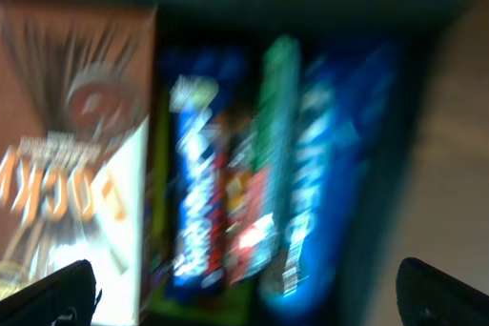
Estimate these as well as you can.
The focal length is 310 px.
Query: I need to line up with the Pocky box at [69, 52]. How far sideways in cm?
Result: left: 7 cm
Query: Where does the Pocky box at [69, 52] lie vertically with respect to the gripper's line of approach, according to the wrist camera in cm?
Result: up: 6 cm
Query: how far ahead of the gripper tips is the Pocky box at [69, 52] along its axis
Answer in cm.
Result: approximately 7 cm
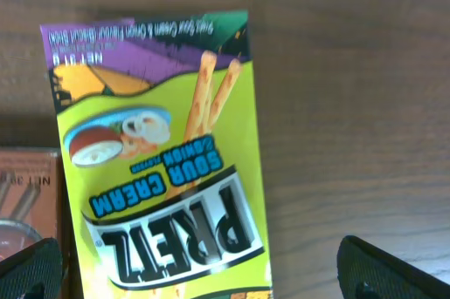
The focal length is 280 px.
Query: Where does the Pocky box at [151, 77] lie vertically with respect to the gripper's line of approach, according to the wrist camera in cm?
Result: up: 5 cm
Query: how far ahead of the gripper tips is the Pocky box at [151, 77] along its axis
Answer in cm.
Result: approximately 4 cm
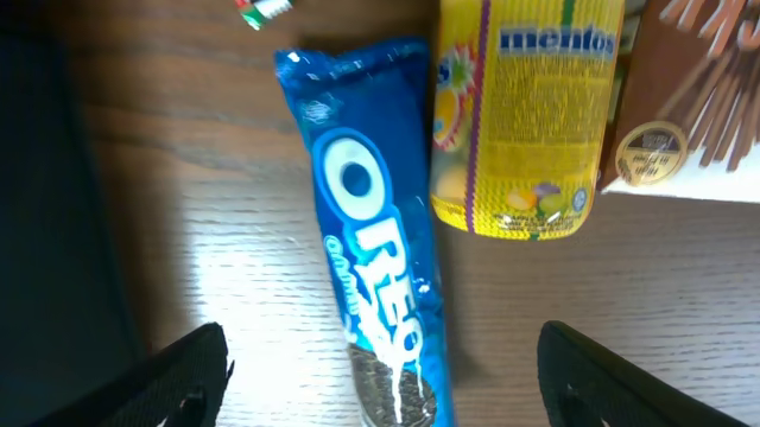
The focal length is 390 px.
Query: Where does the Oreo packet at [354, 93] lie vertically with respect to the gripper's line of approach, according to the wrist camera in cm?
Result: up: 5 cm
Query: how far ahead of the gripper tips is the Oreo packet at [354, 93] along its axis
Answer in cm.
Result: approximately 7 cm
